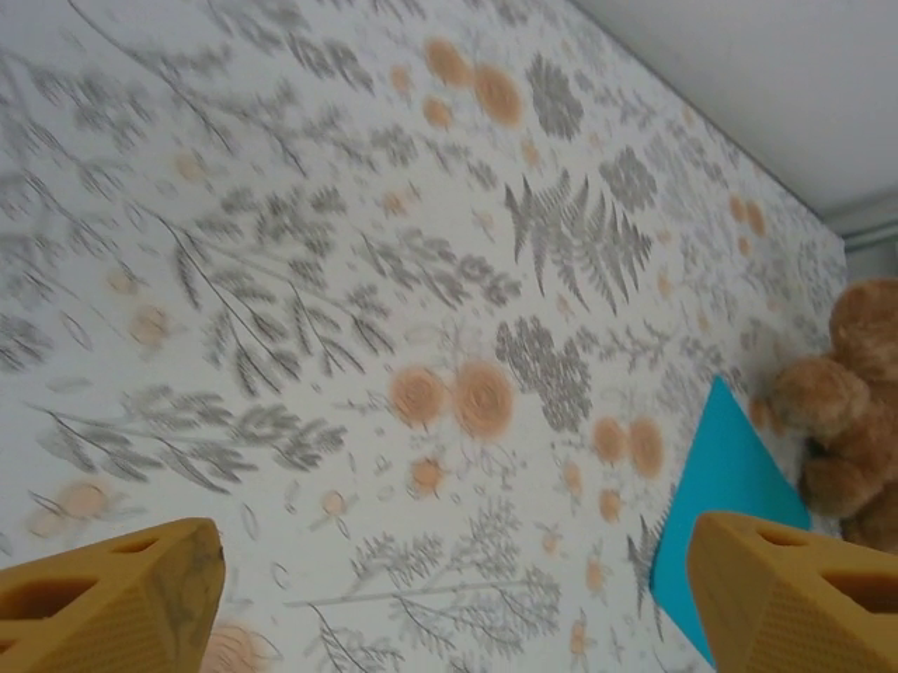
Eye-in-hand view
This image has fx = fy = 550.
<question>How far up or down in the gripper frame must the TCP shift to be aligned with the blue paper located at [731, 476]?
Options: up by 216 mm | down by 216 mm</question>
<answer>down by 216 mm</answer>
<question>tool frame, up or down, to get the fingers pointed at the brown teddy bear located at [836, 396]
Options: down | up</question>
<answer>down</answer>
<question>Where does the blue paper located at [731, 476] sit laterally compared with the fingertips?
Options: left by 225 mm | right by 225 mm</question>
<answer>right by 225 mm</answer>
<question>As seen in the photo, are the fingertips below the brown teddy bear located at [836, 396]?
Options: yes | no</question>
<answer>yes</answer>
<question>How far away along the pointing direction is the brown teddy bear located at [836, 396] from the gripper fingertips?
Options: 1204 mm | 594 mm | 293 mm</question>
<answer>293 mm</answer>
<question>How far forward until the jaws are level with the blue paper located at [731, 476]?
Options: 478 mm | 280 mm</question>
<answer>280 mm</answer>
